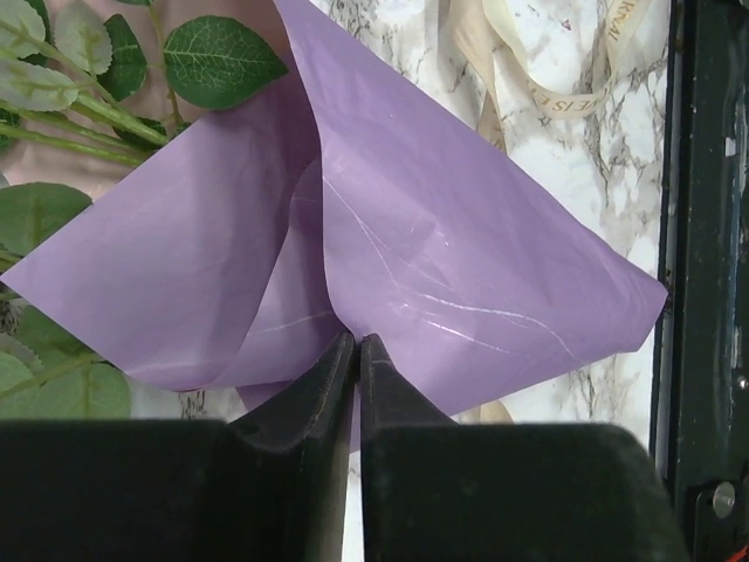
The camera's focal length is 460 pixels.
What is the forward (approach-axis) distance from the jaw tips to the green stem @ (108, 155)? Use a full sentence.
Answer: Measured along the approach axis, the fingertips are short of the green stem @ (108, 155) by 0.076 m.
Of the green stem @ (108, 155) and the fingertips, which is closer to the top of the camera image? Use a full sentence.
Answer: The green stem @ (108, 155) is closer to the top edge than the fingertips.
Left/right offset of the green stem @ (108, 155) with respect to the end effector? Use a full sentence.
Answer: The TCP must translate sideways to align with the green stem @ (108, 155), by 0.102 m left.
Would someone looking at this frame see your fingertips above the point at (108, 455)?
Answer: Yes.
